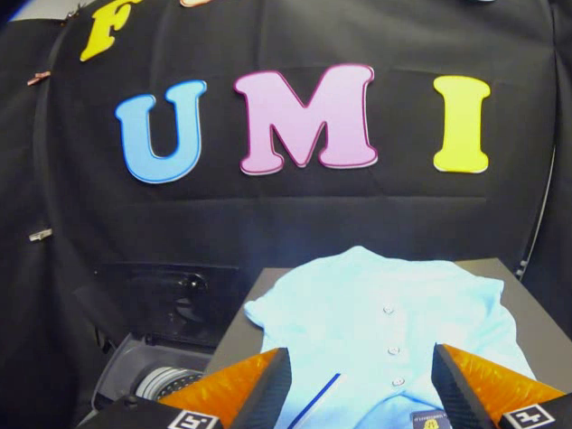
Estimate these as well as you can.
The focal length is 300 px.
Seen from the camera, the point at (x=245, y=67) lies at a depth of 28.0 in.
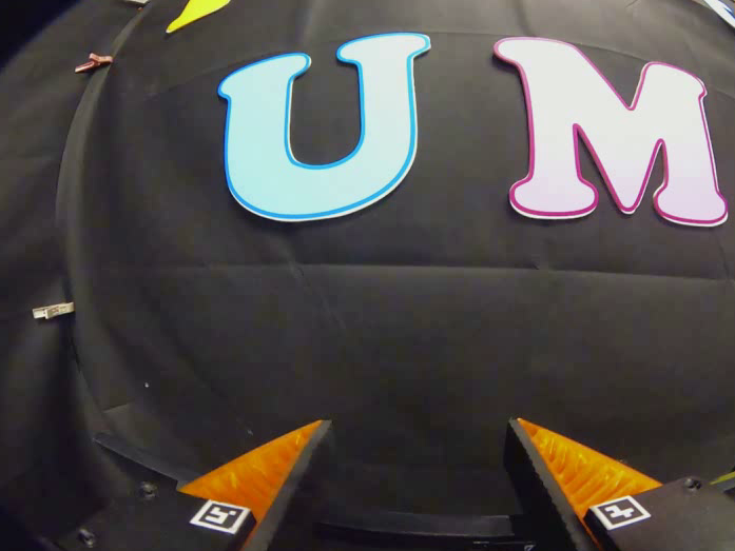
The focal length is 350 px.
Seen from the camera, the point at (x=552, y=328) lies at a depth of 15.3 in.
